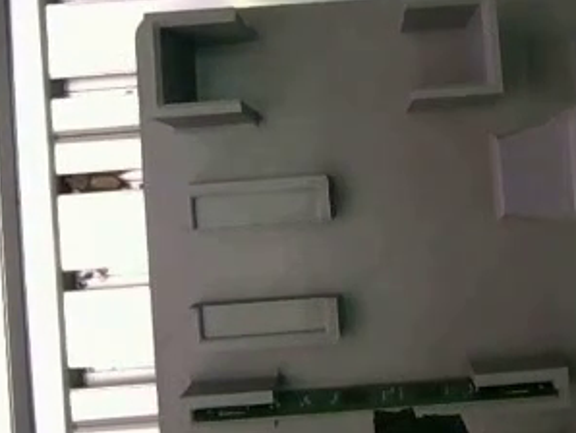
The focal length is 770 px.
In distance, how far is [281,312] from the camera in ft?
0.994

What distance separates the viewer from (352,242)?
30.8cm

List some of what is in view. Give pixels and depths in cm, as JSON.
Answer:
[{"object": "ram", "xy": [306, 403], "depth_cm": 30.5}, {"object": "tray", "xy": [393, 202], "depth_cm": 30.6}]

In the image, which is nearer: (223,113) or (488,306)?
(223,113)

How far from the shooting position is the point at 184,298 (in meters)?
0.315

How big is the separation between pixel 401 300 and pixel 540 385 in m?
0.062

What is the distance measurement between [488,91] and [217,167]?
11.2 centimetres

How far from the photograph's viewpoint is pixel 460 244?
30.5 cm

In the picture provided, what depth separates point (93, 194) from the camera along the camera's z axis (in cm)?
32.5

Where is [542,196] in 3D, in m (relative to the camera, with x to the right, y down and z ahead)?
(0.072, -0.006, 0.210)

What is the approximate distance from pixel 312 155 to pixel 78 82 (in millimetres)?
103

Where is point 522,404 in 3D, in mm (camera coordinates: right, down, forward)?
(88, 70, 285)

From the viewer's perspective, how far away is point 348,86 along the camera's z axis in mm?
306

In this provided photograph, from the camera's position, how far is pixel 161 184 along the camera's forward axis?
31.5 cm

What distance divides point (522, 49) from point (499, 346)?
121 mm

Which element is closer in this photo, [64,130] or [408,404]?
[408,404]

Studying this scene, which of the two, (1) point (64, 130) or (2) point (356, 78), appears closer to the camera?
(2) point (356, 78)

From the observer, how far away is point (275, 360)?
313 millimetres
